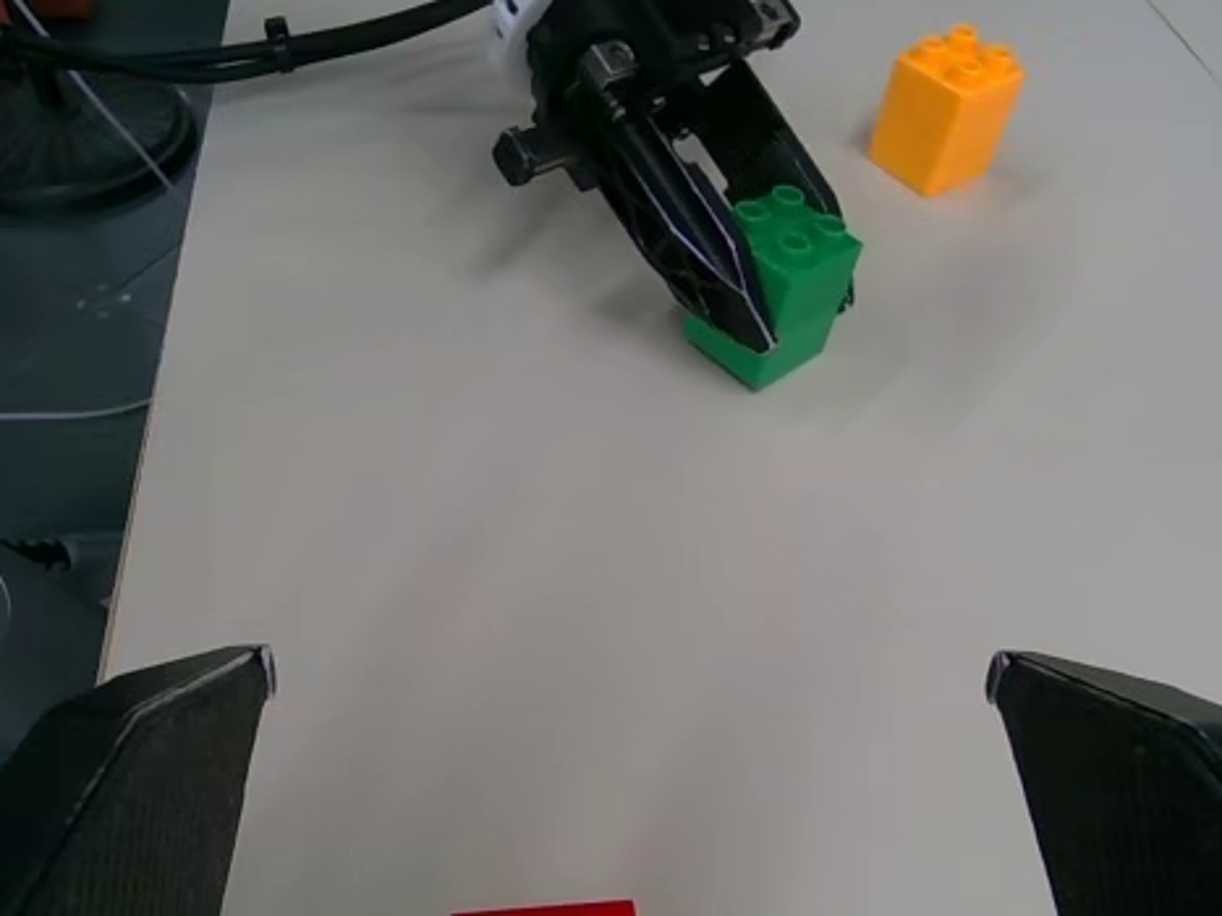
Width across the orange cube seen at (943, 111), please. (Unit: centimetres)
4.0cm
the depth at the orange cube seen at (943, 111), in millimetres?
314mm
